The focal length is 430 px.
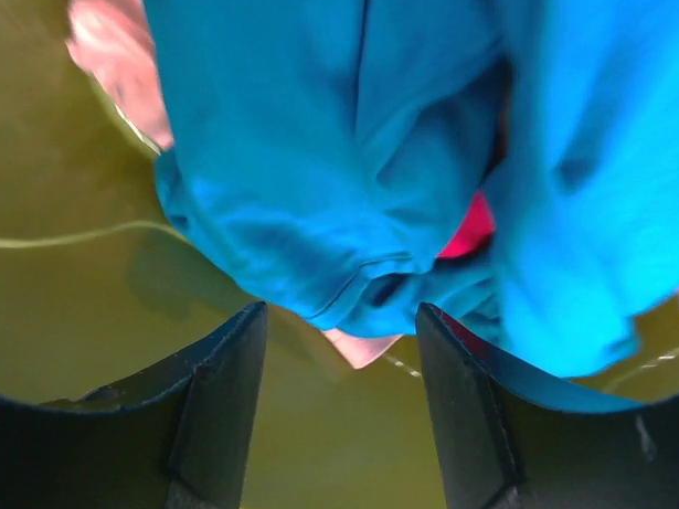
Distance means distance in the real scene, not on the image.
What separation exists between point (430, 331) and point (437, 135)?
0.062 metres

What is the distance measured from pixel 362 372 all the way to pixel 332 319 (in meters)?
0.062

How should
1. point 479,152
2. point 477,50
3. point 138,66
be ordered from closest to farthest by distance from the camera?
point 477,50 → point 479,152 → point 138,66

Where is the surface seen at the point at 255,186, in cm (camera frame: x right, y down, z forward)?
(-2.8, -2.3, 14.7)

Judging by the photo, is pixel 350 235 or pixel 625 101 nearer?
pixel 625 101

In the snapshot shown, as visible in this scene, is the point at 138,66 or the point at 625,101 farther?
the point at 138,66

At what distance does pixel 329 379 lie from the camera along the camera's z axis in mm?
222

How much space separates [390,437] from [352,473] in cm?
3.2

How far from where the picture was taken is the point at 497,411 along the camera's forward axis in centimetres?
7.4

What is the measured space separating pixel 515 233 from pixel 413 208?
0.035 metres

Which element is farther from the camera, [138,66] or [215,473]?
[138,66]

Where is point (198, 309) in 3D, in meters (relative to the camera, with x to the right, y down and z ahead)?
(-0.063, 0.025, 0.193)

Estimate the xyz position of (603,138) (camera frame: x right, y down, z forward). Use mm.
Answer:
(69, -31, 112)

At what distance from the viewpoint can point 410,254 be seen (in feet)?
0.537

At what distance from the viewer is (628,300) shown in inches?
6.11

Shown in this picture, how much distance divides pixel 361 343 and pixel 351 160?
4.73 inches

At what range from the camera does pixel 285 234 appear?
16.3 centimetres

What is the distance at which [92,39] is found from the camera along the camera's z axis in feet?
0.563

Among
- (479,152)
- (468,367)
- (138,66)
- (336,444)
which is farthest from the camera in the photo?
(336,444)

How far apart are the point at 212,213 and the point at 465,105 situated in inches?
3.68

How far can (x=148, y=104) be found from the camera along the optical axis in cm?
18.5

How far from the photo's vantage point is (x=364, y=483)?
203 mm

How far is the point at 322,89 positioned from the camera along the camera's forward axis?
5.14 inches
